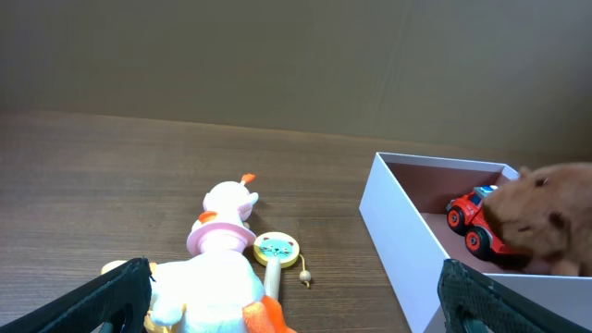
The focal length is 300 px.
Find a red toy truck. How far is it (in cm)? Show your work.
Location: (467, 223)
Edges: (468, 194), (487, 258)
Size in the image = sqrt((487 - 468)**2 + (258 - 194)**2) = 67 px
Physical size ~ 8.2 cm
Distance from the camera = focal length * physical size / size in the image = 300 * 8.2 / 67 = 36.7 cm
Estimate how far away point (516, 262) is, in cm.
36.8
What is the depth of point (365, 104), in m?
0.624
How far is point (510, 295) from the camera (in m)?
0.068
